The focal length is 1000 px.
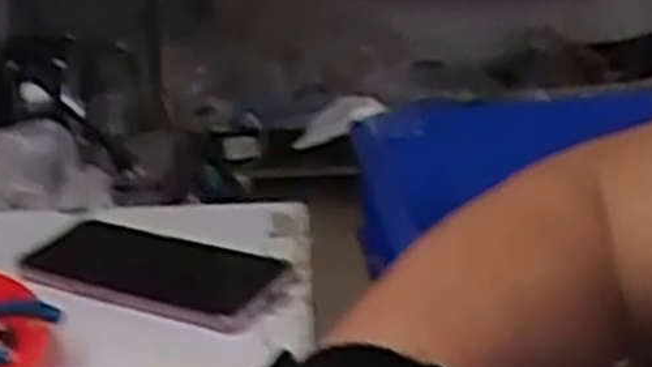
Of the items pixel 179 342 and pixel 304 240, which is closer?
pixel 179 342

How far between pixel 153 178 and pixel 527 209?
0.63 m

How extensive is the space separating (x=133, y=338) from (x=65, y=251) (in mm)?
114

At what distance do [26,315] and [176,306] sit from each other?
9.2 centimetres

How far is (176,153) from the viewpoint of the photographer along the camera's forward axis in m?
1.01

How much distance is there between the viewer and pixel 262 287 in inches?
23.04

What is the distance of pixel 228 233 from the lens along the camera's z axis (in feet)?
2.17

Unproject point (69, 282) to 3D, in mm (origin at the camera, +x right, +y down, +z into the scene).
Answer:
(-155, 60, 594)

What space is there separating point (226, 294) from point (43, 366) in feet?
0.37

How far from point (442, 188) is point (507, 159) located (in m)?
0.07

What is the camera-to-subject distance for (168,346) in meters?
0.54

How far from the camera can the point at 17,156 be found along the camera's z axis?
0.77m

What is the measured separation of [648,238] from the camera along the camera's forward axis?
33.2 centimetres

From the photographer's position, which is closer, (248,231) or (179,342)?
(179,342)

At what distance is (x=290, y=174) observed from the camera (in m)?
2.80

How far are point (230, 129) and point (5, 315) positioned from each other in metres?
2.35

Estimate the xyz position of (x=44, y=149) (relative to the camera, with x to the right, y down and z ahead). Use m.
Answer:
(-0.223, -0.028, 0.779)

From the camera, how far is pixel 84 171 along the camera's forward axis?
80.2 centimetres

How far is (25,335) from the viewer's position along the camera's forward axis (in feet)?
1.71

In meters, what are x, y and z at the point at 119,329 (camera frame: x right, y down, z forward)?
(-0.116, 0.082, 0.550)
